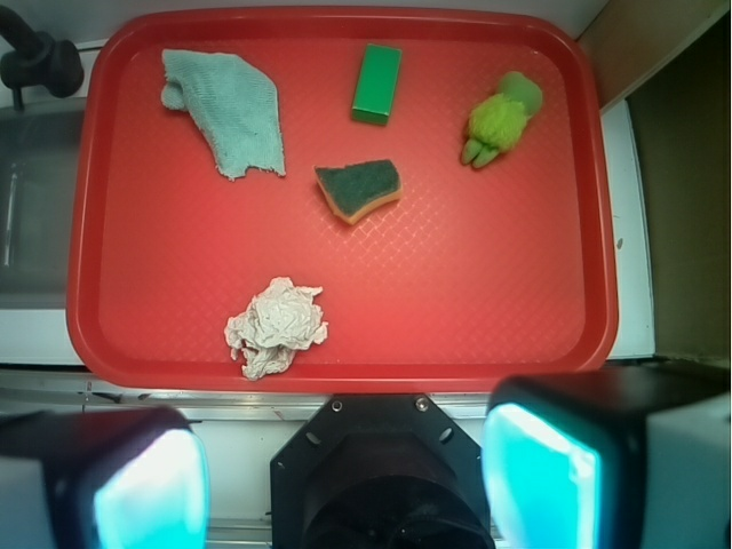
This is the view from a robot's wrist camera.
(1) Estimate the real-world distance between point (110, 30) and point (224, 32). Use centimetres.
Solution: 9.7 cm
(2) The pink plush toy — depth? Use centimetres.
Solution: not found
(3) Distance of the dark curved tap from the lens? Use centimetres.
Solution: 24.5 cm
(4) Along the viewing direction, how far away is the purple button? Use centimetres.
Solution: no purple button visible
